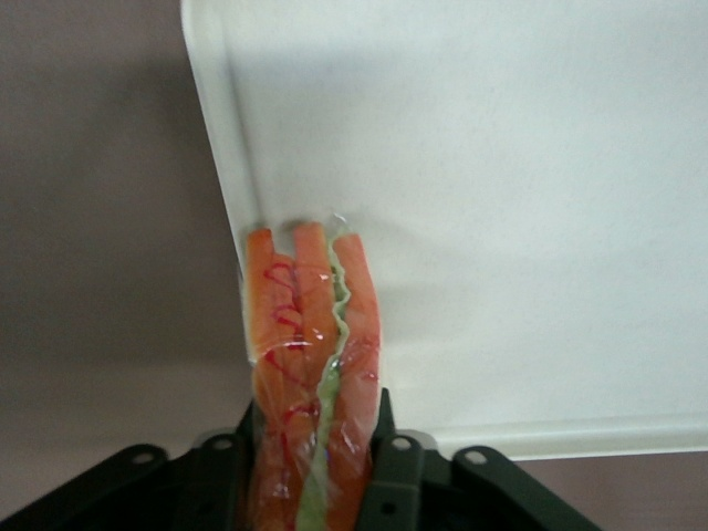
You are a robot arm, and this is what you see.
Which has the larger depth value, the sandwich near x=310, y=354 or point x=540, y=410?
point x=540, y=410
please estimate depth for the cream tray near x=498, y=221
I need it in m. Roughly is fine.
0.19 m
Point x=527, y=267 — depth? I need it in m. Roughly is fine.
0.20 m
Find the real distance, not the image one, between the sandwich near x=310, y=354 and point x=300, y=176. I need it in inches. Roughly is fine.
3 in
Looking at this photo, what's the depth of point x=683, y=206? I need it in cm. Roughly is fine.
19 cm
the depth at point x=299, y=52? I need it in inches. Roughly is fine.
6 in
